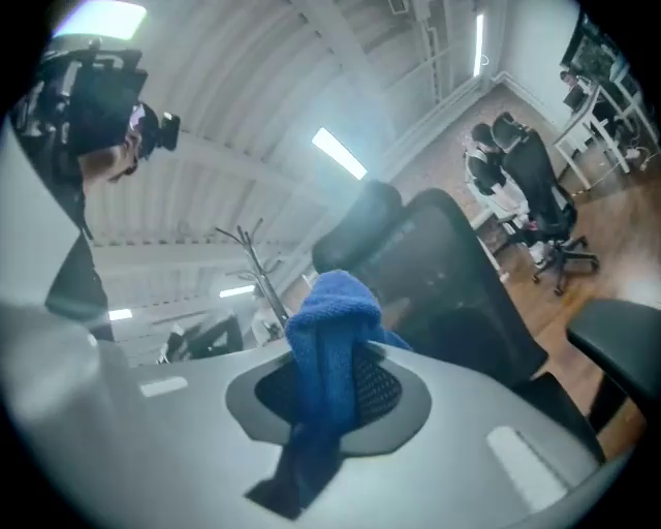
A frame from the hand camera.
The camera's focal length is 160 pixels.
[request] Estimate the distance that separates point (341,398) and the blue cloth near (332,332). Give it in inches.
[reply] My estimate is 1.7 inches.
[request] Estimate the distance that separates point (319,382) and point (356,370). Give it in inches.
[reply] My estimate is 1.0 inches.
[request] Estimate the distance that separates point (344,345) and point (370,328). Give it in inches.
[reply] My estimate is 0.8 inches.
